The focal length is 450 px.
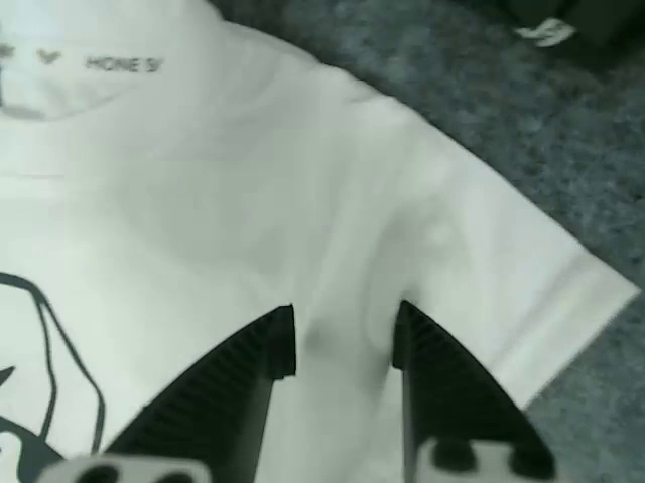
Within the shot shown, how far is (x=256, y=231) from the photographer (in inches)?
6.27

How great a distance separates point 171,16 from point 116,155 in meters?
0.051

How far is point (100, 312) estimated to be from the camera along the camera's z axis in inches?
6.73

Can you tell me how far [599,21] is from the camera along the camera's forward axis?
0.370ft

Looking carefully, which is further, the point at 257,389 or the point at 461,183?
the point at 461,183

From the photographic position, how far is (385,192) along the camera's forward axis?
152mm

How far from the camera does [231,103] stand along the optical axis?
0.508ft

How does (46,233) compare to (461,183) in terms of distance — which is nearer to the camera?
(461,183)

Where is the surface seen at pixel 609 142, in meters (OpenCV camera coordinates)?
(0.089, -0.031, 0.141)

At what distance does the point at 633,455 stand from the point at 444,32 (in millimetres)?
152

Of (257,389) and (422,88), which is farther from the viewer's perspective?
(422,88)

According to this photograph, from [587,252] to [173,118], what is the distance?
14.4 cm

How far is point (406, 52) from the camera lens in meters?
0.146

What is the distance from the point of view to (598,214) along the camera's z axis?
0.472 ft

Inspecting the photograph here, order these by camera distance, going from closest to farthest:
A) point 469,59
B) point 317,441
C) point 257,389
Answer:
point 257,389, point 469,59, point 317,441

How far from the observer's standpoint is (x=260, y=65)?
5.99 inches

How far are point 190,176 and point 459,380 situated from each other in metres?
0.111

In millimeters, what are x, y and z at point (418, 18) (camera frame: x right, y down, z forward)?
(31, -71, 144)

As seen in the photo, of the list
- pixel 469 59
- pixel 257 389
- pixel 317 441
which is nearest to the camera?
pixel 257 389

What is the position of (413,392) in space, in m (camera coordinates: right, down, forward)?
(0.020, 0.032, 0.096)

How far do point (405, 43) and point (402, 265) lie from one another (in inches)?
2.83

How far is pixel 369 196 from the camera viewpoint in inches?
6.02

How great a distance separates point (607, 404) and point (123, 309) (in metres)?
0.171
